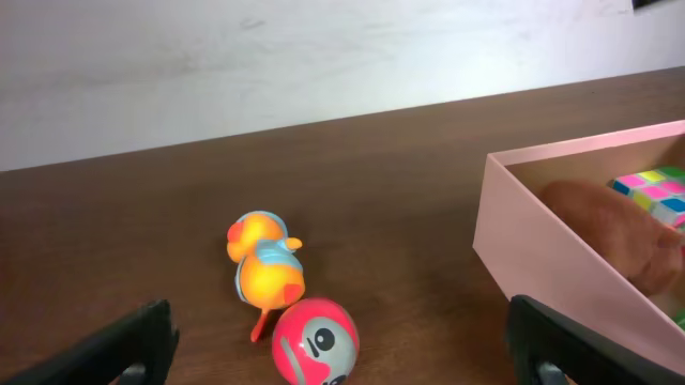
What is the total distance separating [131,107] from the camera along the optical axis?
0.56m

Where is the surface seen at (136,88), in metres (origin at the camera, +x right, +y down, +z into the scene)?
(-0.324, -0.164, 0.540)

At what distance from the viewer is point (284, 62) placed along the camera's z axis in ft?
1.80

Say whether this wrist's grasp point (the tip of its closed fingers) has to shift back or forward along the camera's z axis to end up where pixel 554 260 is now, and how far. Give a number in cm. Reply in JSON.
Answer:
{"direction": "forward", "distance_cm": 11.6}

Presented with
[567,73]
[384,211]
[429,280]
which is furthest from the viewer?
[567,73]

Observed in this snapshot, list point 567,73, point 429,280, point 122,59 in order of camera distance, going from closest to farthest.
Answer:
point 429,280, point 122,59, point 567,73

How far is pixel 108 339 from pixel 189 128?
574 millimetres

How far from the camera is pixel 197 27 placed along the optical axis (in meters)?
0.51

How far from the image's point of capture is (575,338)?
0.225 feet

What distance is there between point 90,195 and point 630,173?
25.19 inches

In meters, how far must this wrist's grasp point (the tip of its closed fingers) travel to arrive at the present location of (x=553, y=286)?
0.18

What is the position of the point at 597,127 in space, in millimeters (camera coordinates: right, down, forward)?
(359, -92, 485)

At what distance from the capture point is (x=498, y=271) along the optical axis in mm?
287

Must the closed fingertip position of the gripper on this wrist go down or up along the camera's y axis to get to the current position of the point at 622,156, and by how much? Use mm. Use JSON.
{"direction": "up", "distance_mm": 64}

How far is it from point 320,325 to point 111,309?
8.71 inches

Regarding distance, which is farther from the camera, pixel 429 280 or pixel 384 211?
pixel 384 211

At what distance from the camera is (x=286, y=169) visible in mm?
484

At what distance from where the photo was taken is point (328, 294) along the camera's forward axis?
30.3 centimetres

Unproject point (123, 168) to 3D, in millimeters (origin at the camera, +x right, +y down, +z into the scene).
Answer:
(-346, -39, 544)

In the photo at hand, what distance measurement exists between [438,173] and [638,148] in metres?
0.20

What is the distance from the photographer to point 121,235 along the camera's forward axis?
40.3 cm

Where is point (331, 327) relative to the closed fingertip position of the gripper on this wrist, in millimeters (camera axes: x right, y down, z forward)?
(-6, 50, 120)

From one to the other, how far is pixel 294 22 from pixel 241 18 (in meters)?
0.08

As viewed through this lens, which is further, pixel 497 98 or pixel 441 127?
pixel 497 98

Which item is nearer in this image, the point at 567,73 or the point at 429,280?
the point at 429,280

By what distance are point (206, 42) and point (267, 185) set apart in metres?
0.25

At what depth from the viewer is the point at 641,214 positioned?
0.23m
